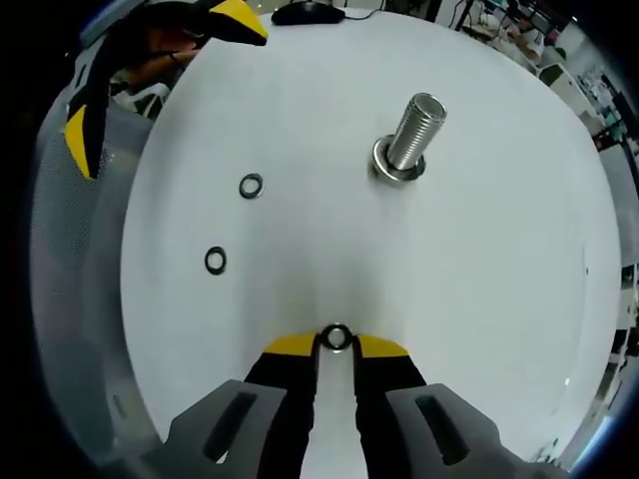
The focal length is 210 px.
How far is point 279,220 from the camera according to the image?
0.133 meters

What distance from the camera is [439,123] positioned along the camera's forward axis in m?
0.076

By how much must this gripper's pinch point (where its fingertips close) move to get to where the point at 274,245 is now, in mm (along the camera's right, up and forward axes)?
(-38, 60, 5)

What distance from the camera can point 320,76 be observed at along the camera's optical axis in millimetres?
155

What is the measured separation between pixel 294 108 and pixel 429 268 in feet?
0.528

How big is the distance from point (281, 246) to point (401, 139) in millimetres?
95

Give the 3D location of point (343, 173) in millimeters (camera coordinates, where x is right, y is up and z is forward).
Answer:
(11, 48, 138)

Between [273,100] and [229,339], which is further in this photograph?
[273,100]

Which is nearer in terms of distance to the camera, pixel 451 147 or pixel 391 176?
pixel 391 176

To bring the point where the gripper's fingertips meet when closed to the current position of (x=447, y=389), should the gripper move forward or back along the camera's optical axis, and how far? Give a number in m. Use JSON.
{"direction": "back", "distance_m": 0.074}

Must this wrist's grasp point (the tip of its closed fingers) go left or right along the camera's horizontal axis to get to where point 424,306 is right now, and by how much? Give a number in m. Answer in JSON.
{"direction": "right", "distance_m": 0.060}

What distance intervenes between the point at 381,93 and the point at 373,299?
17.3 centimetres

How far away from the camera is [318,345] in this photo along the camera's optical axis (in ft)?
0.326

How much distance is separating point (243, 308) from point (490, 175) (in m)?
0.224

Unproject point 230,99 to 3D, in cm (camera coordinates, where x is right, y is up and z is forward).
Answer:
(-9.3, 13.8, 15.2)

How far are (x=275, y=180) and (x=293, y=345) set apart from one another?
105mm

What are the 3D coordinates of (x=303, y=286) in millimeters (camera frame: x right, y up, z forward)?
(-15, -26, 127)

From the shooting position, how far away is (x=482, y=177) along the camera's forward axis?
0.139 m

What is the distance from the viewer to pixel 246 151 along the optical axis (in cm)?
14.1

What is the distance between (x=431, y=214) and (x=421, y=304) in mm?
62

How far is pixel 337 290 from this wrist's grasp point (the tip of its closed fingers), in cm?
3.3

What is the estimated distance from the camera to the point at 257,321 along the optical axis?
12.3 centimetres

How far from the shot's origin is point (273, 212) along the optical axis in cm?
13.4

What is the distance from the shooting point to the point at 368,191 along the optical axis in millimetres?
136
